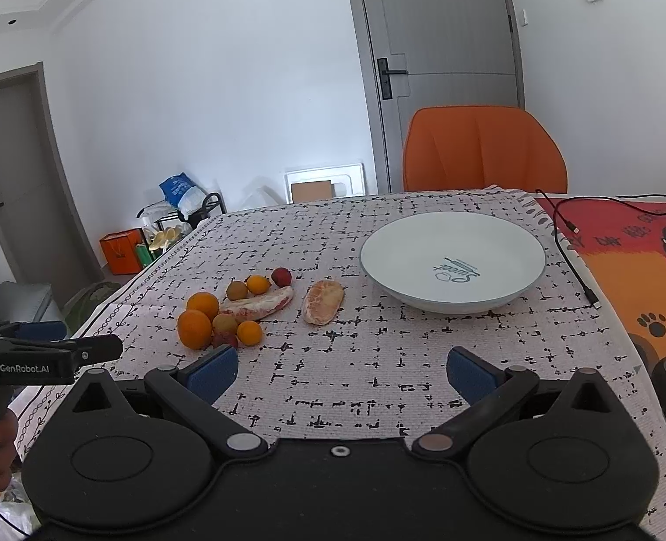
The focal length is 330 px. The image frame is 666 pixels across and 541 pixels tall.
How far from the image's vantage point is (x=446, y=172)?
77.8 centimetres

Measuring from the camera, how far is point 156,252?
2092 millimetres

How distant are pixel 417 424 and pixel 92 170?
9.459ft

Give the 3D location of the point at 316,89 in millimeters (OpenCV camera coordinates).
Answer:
(-94, -984, 1588)

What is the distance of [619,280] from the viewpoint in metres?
0.284

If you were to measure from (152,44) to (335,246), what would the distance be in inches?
84.52

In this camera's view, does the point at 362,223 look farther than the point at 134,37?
No

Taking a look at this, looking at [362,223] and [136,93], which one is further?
[136,93]

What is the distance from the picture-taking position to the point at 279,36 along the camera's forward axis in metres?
1.447

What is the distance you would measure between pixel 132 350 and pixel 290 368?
20.2 centimetres

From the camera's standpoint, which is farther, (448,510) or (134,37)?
(134,37)

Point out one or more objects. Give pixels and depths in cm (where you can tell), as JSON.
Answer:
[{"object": "white bowl-plate", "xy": [453, 261], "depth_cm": 36.9}, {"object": "black cable", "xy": [591, 296]}, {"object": "red-orange mat", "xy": [629, 261]}]

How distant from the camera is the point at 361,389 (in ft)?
0.791

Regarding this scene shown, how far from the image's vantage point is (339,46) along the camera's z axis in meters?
1.437

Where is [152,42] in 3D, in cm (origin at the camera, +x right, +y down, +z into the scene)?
(-118.5, -147.9, 149.4)

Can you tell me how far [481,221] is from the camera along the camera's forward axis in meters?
0.388

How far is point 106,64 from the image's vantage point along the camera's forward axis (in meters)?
1.569

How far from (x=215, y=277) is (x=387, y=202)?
33.3cm
